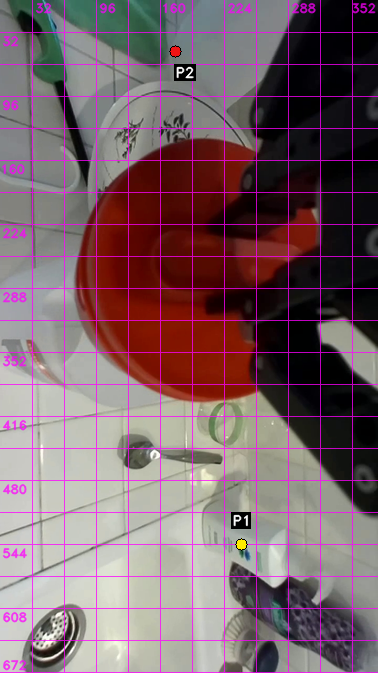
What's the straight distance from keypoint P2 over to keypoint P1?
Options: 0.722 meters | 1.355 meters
0.722 meters
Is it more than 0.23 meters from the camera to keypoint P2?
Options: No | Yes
Yes
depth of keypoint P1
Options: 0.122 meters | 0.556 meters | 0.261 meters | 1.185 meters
0.556 meters
